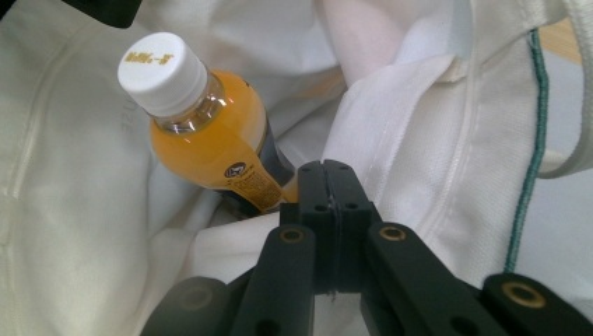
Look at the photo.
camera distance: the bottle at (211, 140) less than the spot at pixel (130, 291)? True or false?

true

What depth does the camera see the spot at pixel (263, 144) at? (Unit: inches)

approximately 6.1in

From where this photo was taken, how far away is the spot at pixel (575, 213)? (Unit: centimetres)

approximately 21.0cm

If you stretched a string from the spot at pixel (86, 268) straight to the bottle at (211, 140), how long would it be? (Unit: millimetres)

approximately 117mm

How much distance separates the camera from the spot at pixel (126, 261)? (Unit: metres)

approximately 0.189m

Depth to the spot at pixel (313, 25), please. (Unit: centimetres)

approximately 21.3cm

